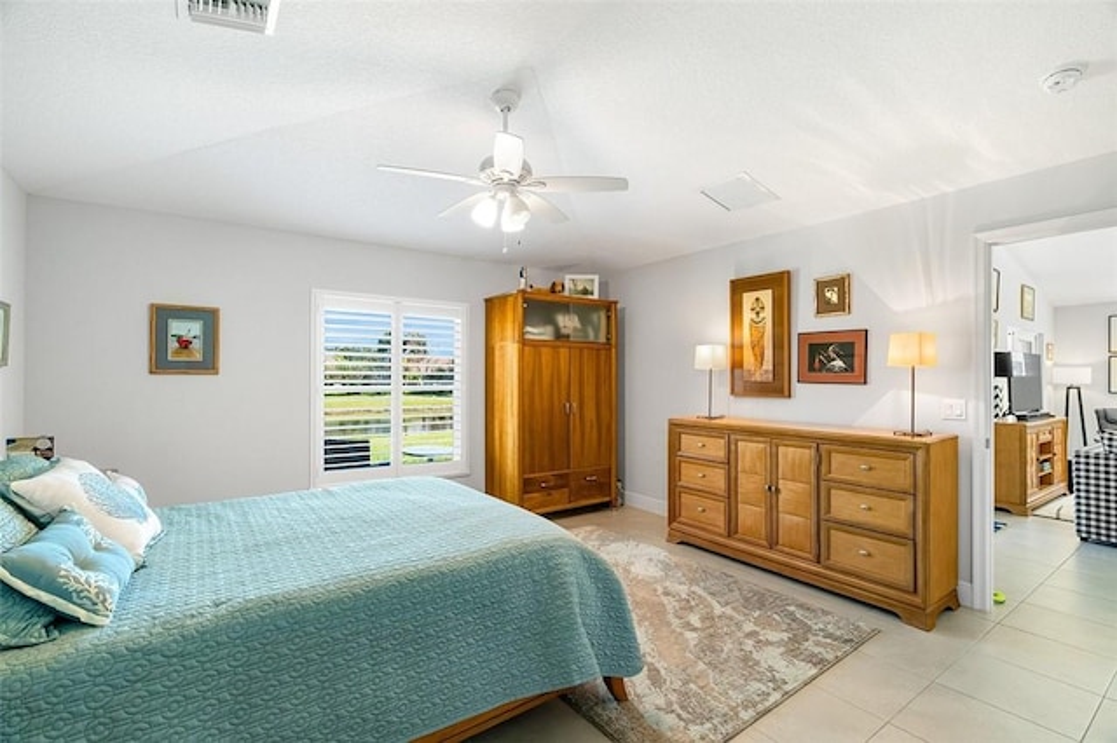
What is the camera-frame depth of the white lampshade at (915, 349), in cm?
305.1
